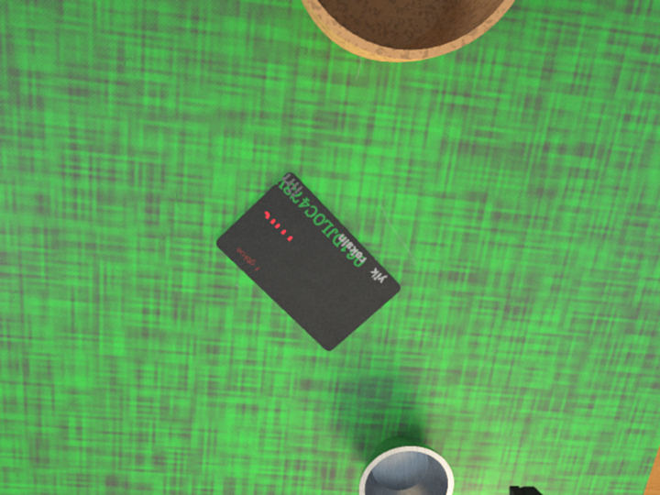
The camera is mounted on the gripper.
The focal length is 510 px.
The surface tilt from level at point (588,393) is 0°.
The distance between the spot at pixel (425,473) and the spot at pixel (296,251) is 15.3 cm.
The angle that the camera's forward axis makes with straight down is 16°.
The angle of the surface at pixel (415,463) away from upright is 90°.
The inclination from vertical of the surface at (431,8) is 90°.
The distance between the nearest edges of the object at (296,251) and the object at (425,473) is 6.0 cm.
